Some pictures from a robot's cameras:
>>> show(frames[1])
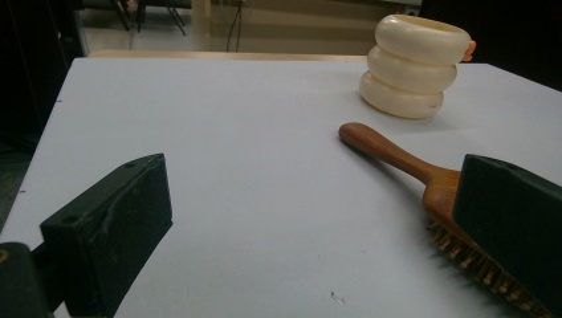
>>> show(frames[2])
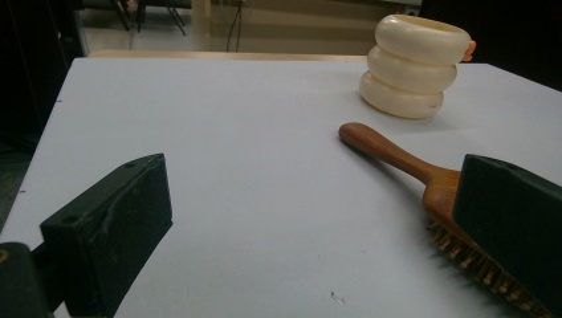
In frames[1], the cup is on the right.
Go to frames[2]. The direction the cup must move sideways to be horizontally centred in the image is left.
